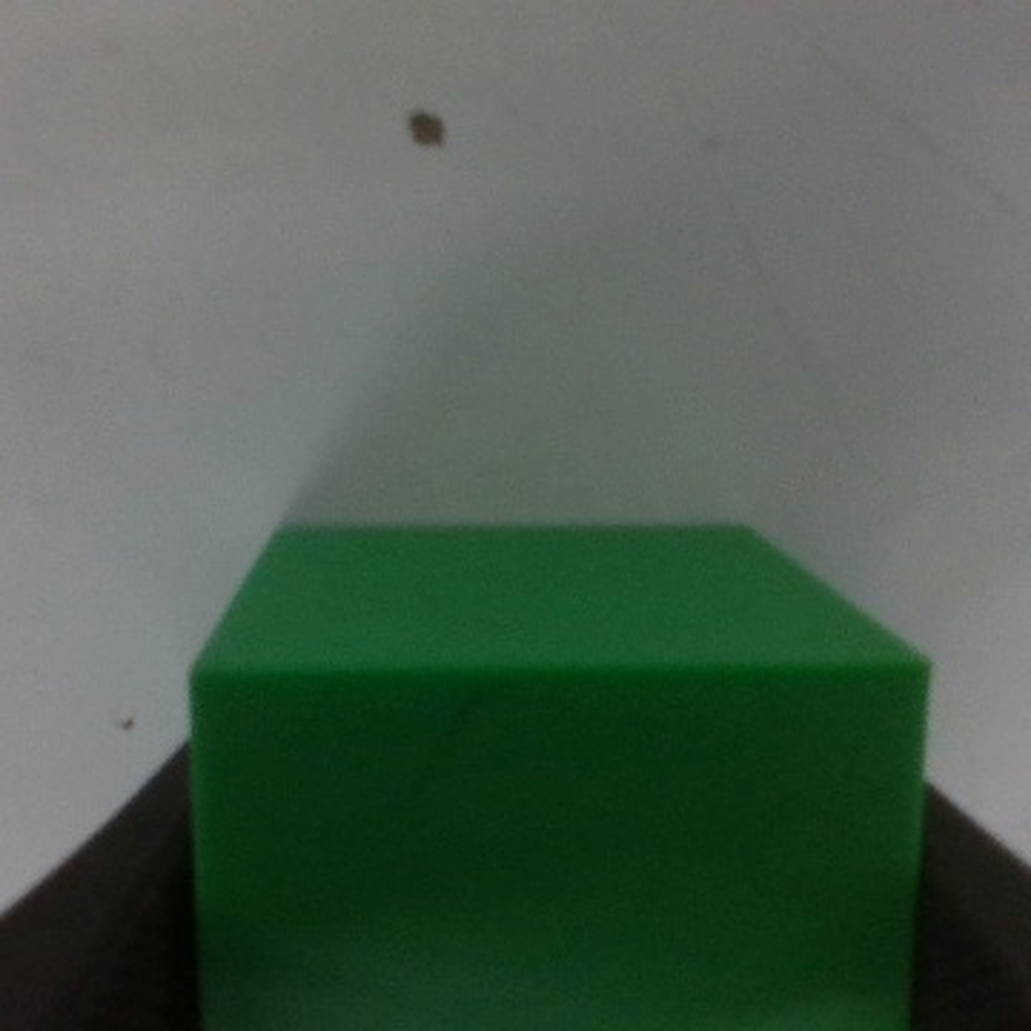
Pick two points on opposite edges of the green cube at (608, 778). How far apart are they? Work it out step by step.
Real size ≈ 5.4 cm
Edges: (193, 778), (920, 778)
Apparent size = 920 - 193 = 727 px
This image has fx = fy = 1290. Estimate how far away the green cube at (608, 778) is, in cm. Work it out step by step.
Depth = focal length × real size / apparent size = 1290 × 5.4 / 727 = 9.6 cm
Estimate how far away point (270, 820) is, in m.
0.095
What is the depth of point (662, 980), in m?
0.098
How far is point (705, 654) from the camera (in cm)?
9.8
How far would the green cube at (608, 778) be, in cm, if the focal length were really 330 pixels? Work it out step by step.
Depth = focal length × real size / apparent size = 330 × 5.4 / 727 = 2.5 cm
